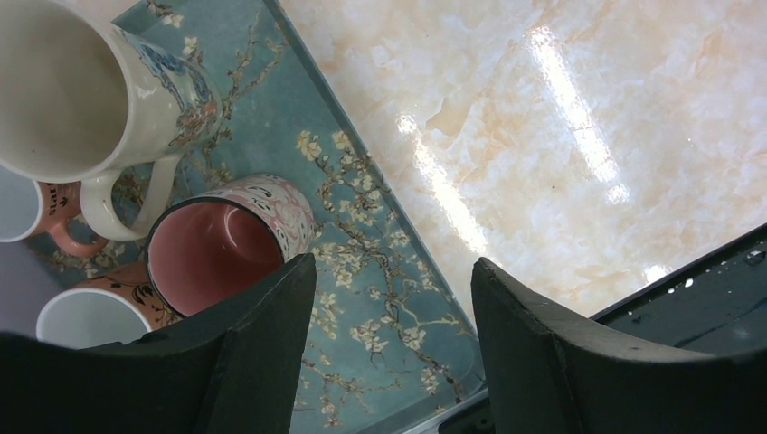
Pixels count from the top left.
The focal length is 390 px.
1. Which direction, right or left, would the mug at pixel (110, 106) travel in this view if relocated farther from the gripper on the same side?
Left
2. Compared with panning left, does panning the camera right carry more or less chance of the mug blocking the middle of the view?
Less
